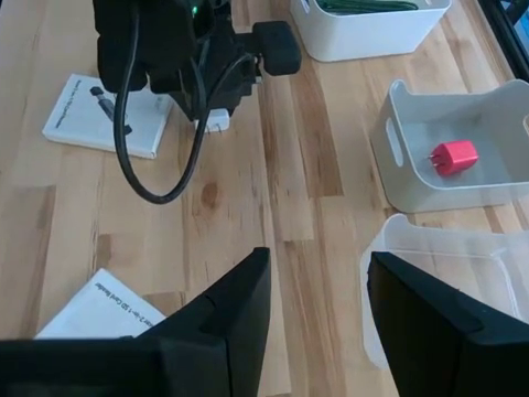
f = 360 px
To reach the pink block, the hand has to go right.
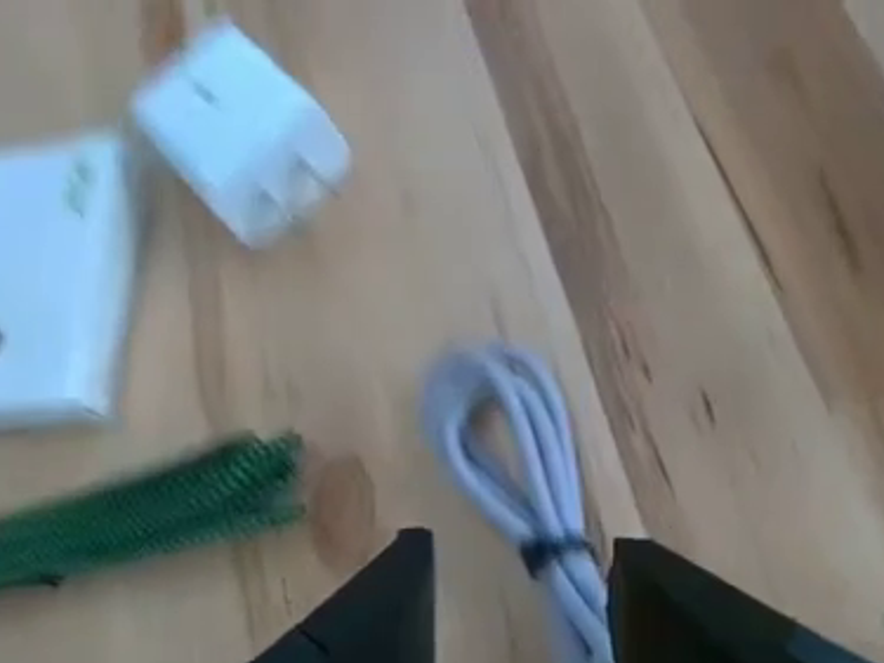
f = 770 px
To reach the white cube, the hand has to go left.
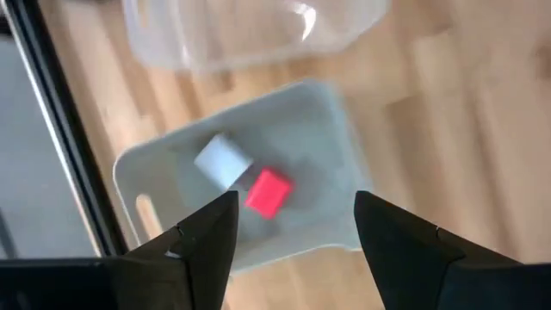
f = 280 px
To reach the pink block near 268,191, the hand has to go left.
